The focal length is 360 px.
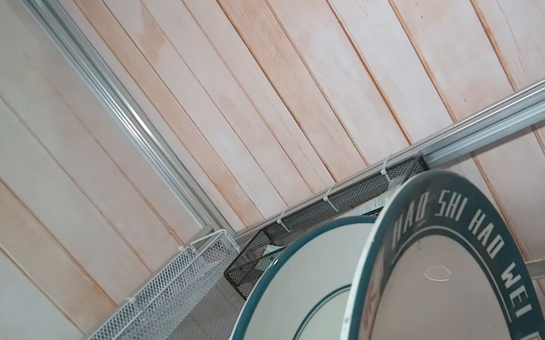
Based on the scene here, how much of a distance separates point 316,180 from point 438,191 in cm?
44.7

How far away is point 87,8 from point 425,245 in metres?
0.732

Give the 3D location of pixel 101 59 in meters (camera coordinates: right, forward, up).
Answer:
(-0.300, 0.739, 0.186)

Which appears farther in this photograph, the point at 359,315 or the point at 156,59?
the point at 156,59

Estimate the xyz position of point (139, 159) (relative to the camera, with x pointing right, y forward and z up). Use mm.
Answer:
(-239, 731, 15)

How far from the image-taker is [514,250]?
0.166m

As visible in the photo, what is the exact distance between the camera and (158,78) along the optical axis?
2.260 feet

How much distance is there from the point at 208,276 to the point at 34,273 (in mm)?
238

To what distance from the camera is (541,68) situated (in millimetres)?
345

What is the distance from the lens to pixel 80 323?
588 mm

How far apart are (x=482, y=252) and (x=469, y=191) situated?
33mm

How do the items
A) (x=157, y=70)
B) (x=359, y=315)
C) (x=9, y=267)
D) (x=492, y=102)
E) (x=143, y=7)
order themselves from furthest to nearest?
(x=157, y=70), (x=143, y=7), (x=9, y=267), (x=492, y=102), (x=359, y=315)

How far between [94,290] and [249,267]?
0.251 metres

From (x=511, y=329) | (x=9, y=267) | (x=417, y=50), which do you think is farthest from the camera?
(x=9, y=267)

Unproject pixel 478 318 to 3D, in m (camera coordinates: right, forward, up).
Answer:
(0.100, 0.156, -0.068)

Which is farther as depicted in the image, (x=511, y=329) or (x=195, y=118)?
(x=195, y=118)

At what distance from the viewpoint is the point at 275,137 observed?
1.974 feet

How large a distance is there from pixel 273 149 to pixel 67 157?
33.6cm

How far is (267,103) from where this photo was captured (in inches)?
22.83

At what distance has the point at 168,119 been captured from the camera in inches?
28.52

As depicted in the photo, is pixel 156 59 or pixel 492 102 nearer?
pixel 492 102

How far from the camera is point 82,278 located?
2.006 feet

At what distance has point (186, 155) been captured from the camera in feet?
2.436
